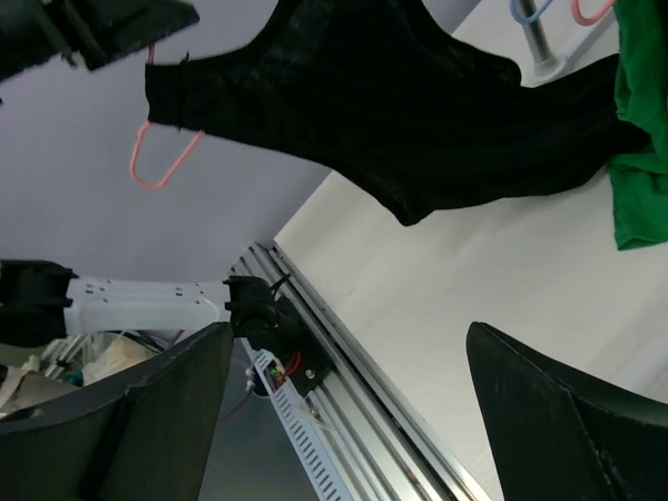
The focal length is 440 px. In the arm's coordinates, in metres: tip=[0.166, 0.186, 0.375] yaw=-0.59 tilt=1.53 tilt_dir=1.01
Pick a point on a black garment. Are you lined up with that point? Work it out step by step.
Black garment: at (353, 86)
Where the gripper would land, going straight down: (589, 491)
Offset right in the image: about -0.054 m
Offset up in the image: about 0.323 m
Image right, in the arm's axes = (cos(yaw), sin(yaw)) = (cos(-0.59), sin(-0.59)) = (0.831, -0.556)
Image up, in the arm's axes = (-sin(yaw), cos(yaw)) = (0.556, 0.831)
Move = offset right * image right + offset up * image up = -0.054 * (0.831, -0.556) + 0.323 * (0.556, 0.831) = (0.135, 0.298) m
New position = tip + move = (0.166, 0.186) + (0.135, 0.298) = (0.301, 0.484) m
Distance to move = sqrt(0.135^2 + 0.298^2) = 0.327 m
Lined up (within 0.02 m)? 0.327 >= 0.02, so no
